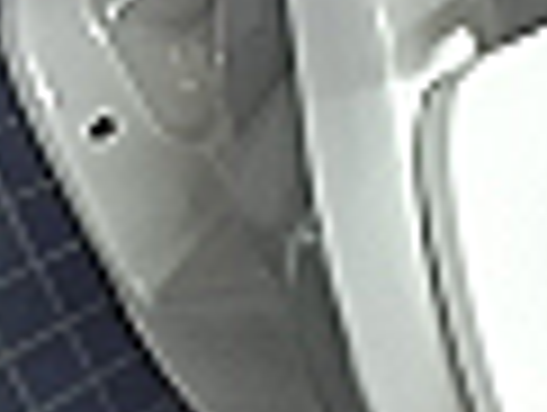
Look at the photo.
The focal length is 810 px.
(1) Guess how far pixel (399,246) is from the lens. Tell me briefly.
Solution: Somewhere near 0.299 meters.
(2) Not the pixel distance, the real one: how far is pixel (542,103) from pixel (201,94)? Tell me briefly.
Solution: Close to 0.389 meters.
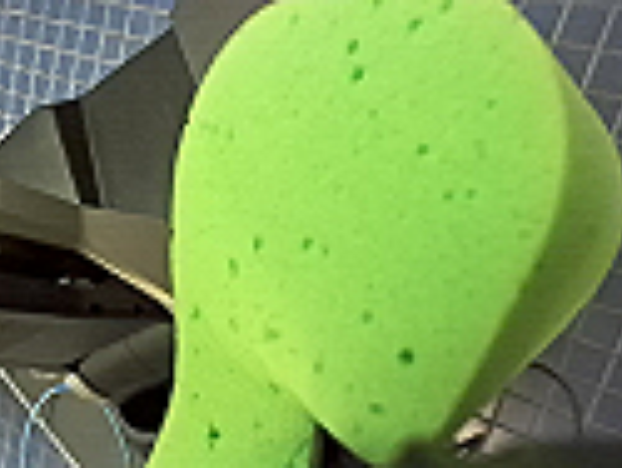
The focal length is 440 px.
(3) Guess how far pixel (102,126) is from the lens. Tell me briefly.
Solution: Somewhere near 0.524 meters.
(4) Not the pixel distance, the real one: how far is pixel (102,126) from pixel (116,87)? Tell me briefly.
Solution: Close to 0.053 meters.
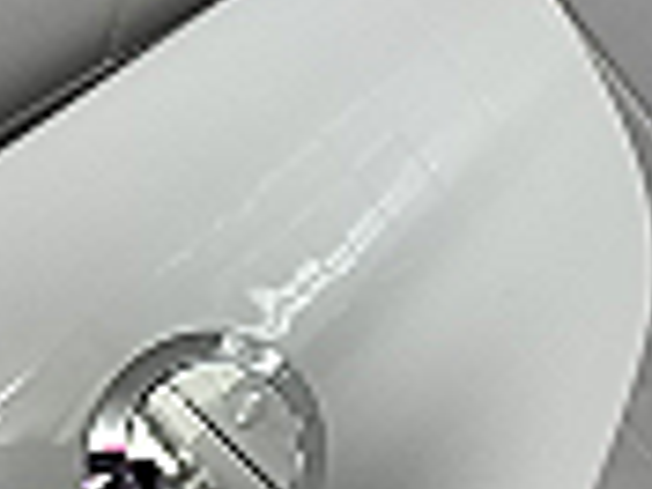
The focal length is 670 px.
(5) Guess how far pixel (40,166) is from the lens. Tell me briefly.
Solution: Somewhere near 0.183 meters.
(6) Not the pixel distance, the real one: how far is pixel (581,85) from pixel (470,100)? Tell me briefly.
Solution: Close to 0.049 meters.
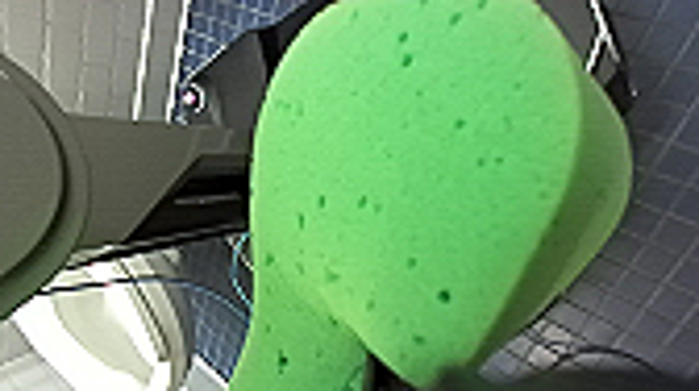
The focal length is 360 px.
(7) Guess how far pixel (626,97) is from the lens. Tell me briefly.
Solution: Somewhere near 0.403 meters.
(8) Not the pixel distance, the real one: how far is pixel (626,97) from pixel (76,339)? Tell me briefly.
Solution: Close to 1.163 meters.
